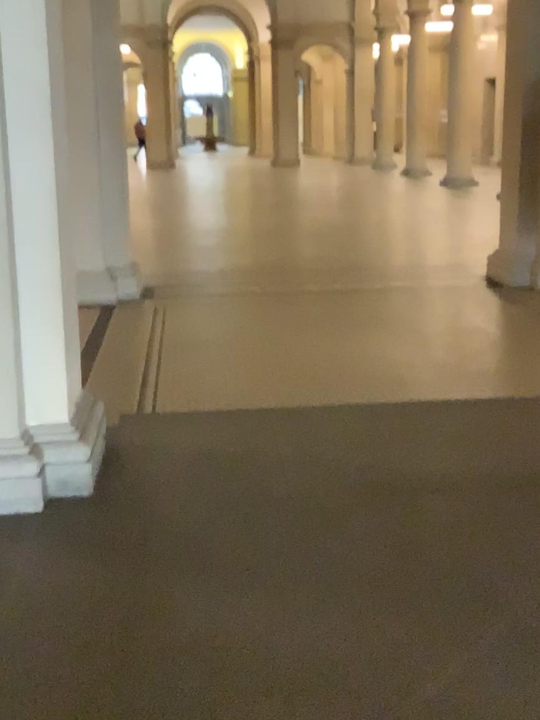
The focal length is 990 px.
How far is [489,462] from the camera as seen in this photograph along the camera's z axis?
14.7 feet

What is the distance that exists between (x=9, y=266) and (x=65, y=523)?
1.05 metres

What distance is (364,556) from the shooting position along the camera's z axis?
141 inches

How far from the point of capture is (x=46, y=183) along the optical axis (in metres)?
4.10

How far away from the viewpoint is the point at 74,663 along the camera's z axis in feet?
9.60

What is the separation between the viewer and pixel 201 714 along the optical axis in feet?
8.77

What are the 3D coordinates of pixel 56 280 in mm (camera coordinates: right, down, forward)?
(-917, -341, 4266)

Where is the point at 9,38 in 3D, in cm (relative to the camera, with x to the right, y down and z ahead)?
(-101, -125, 380)

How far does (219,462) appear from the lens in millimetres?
4540

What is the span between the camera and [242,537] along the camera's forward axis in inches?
148

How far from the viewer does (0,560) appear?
3596 mm

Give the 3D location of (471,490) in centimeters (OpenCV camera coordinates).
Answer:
(84, 54, 417)

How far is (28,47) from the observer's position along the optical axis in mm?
3856
